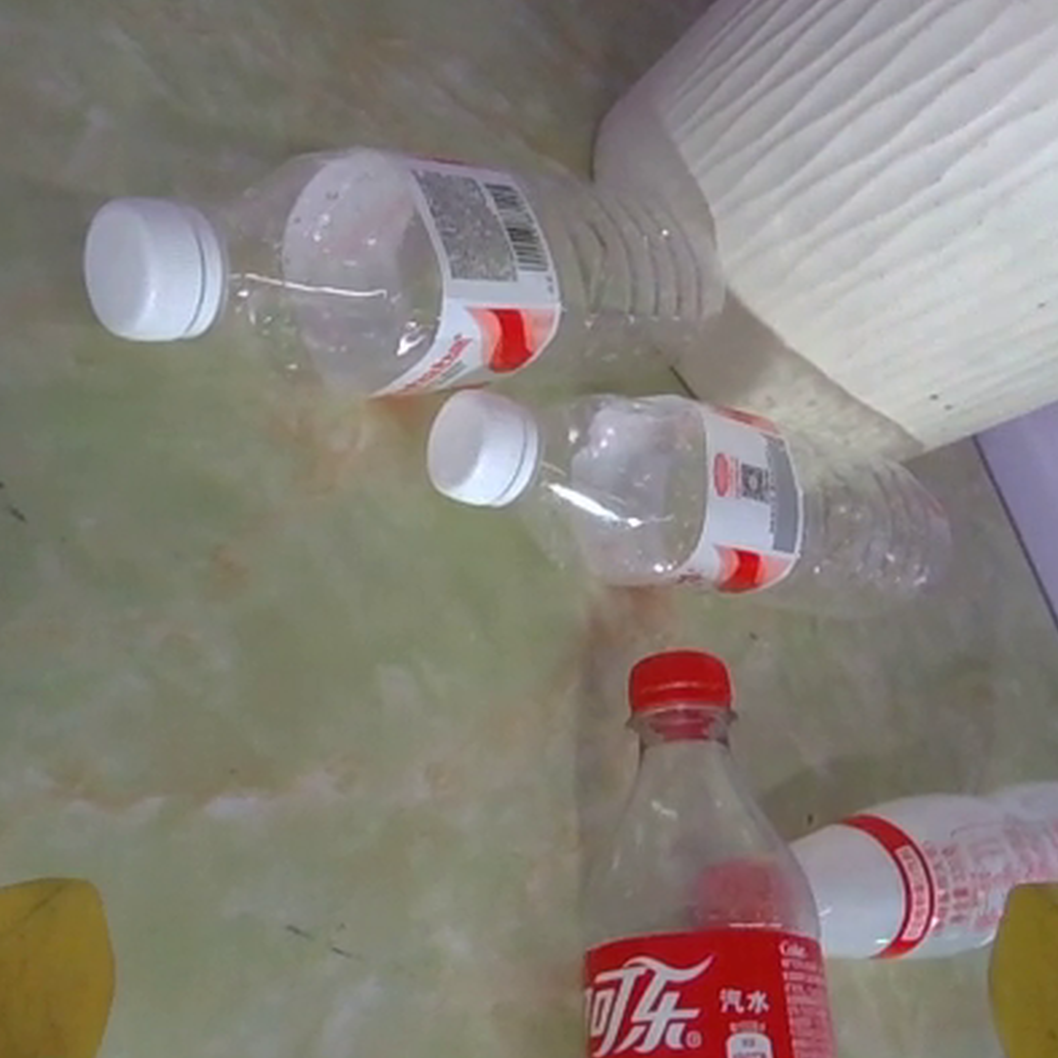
camera to the ribbed cream-white round bin distance pls
Use cm. approx. 34.2 centimetres
How much jaw opening does the labelled bottle at [385, 272] require, in cm? approx. 6.3 centimetres
depth from camera for the Coca-Cola bottle at [707, 1002]
Use cm. approx. 24.3 centimetres
